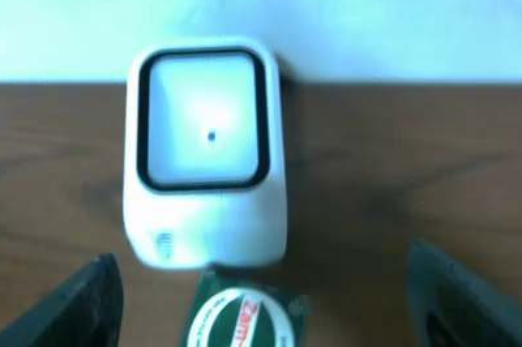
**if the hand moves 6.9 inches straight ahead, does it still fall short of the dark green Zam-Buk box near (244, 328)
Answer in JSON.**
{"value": false}

